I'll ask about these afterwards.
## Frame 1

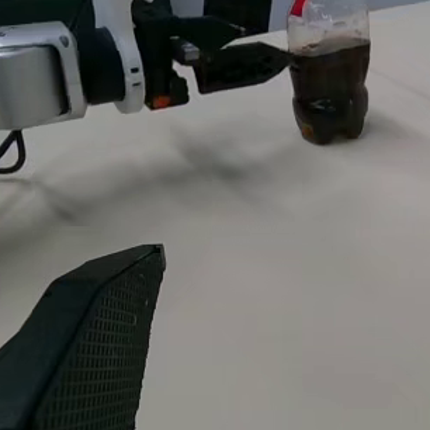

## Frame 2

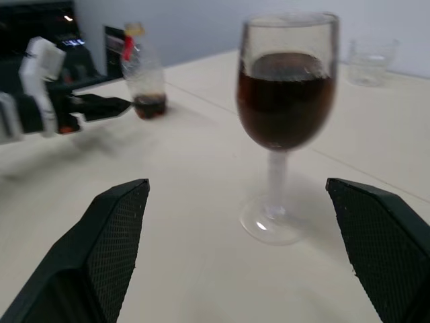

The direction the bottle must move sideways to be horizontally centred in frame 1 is left.
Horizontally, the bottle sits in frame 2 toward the left.
